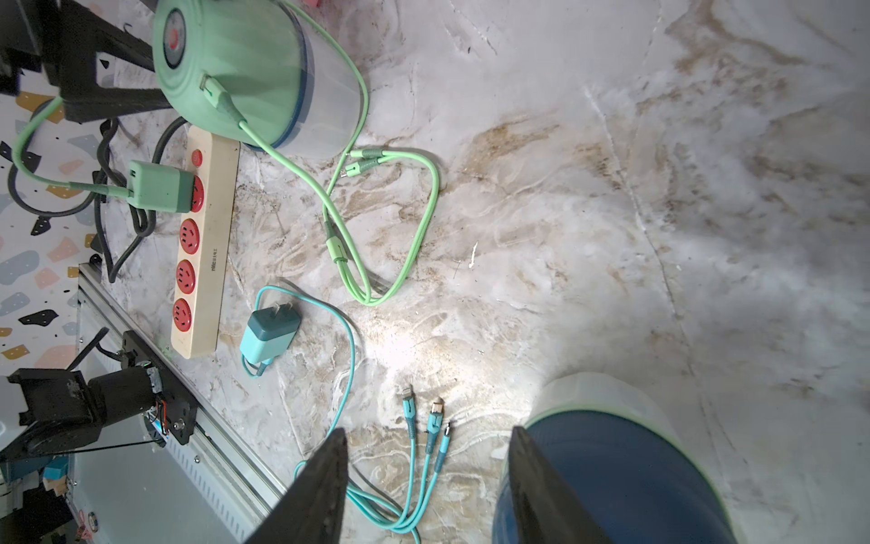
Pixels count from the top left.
Is the navy blue meat grinder at (625, 470) within 30 mm of the gripper's line of approach?
A. Yes B. No
Answer: B.
